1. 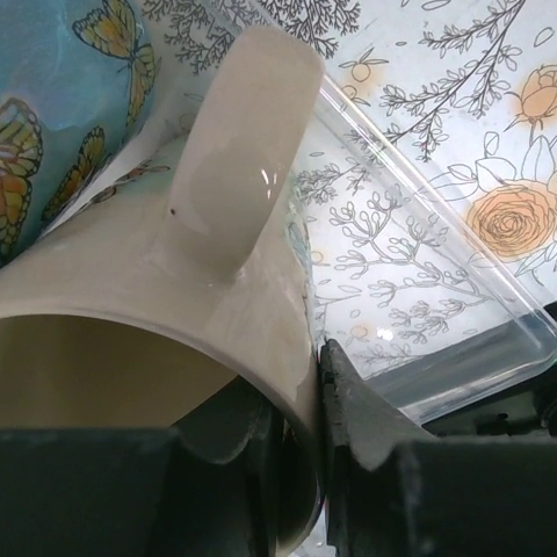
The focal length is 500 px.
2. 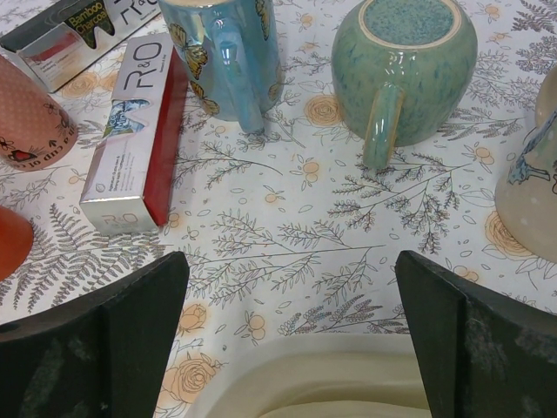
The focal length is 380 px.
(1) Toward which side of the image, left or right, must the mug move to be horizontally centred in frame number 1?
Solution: Right.
